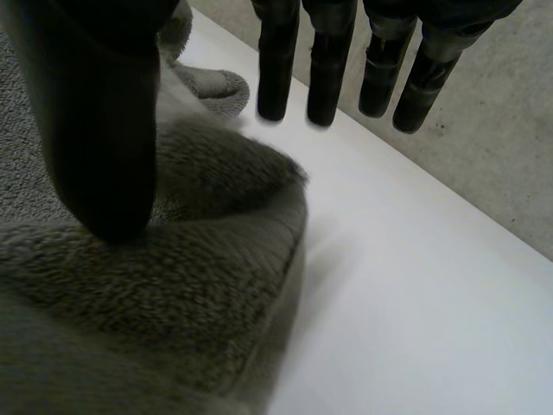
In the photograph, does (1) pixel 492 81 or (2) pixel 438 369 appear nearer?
(2) pixel 438 369

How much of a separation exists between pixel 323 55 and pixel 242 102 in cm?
18.4

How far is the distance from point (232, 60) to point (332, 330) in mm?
518

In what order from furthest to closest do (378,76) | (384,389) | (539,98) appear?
(539,98), (384,389), (378,76)

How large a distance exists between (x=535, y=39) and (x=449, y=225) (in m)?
0.304

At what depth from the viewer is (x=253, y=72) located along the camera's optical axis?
0.616 meters

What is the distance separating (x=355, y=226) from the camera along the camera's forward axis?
1.205ft

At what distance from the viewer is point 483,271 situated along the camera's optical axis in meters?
0.416

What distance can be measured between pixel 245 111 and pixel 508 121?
1.366ft

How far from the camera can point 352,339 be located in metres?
0.255

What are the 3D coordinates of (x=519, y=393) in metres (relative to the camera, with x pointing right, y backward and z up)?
(0.200, -0.275, -0.154)

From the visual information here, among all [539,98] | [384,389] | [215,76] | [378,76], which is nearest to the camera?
[378,76]

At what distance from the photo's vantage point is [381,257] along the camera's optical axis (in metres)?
0.345

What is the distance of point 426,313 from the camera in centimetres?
31.0

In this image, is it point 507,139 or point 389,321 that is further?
point 507,139

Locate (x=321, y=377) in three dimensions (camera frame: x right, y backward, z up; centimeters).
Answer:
(3.2, -22.4, -11.4)

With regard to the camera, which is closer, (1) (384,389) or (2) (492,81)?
(1) (384,389)

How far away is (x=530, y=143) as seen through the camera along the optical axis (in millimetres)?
528

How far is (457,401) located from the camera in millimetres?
246

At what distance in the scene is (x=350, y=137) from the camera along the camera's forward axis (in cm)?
57.5

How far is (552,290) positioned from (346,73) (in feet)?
1.568

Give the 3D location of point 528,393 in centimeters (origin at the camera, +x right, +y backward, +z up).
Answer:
(21.0, -27.8, -15.6)

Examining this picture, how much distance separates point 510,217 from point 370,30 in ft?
1.325
